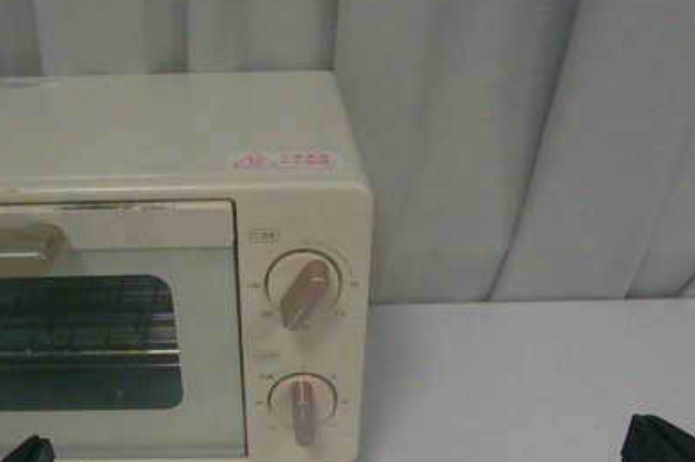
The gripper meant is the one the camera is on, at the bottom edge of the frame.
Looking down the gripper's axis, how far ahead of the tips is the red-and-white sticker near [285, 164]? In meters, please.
0.244 m
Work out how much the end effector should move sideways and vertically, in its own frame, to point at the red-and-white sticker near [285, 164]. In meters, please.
0.006 m to the right; 0.050 m down
